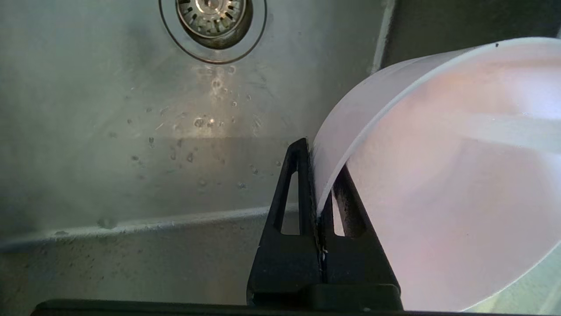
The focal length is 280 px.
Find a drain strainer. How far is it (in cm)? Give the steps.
Position in the image: (215, 26)
Edges: (168, 31), (262, 31)
Size in pixels = 262 - 168 = 94 px
Real size ≈ 10.5 cm
Distance = focal length × real size / size in pixels = 280 × 10.5 / 94 = 31.3 cm
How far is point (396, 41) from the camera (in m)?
0.379
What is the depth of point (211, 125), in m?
0.354
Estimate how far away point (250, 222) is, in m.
0.383
